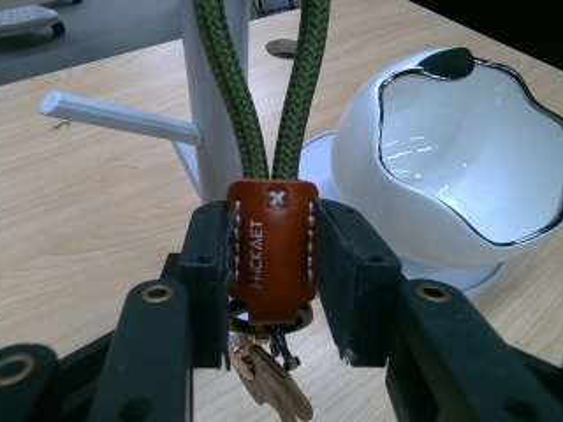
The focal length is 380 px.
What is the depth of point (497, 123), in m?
0.252
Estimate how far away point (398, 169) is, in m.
0.273
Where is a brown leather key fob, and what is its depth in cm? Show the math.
Position in the image: (271, 245)
Edge pixels: (272, 180), (272, 324)
Span in pixels = 324 − 180 = 144 px
Physical span ≈ 3.5 cm
Distance from the camera = focal length × physical span / span in pixels = 380 × 3.5 / 144 = 9.2 cm
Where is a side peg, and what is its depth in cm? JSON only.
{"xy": [120, 120], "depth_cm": 11.0}
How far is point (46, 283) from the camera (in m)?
0.247
